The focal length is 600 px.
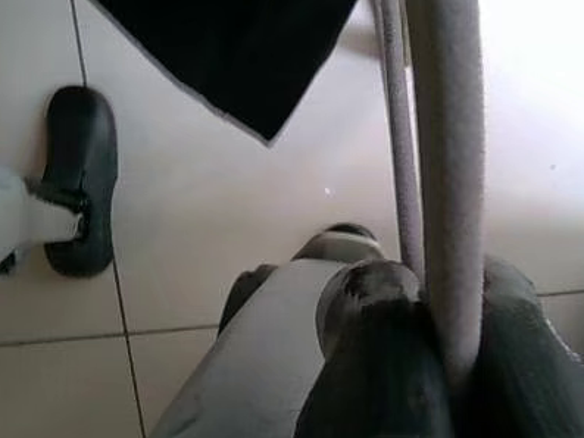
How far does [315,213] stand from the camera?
593 millimetres

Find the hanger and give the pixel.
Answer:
(442, 103)

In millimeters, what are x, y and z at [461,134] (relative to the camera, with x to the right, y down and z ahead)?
(17, -9, 61)

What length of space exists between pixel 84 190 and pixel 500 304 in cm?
55.3

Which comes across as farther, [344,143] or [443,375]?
[344,143]

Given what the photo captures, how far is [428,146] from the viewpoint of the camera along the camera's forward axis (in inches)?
2.46

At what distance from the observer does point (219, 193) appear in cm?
59.7

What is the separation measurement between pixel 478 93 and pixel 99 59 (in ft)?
1.91

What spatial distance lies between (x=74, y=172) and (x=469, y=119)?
57.0 cm

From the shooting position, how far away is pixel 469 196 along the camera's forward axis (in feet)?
0.20

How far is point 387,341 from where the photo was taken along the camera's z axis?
0.07 meters

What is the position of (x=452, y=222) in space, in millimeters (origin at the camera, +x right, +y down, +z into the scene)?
(17, 0, 62)

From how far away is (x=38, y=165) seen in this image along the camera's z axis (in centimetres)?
62.1

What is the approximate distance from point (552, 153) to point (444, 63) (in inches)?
24.39

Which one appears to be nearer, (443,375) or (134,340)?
(443,375)

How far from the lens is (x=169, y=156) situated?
0.60 meters

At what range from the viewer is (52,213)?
505 millimetres
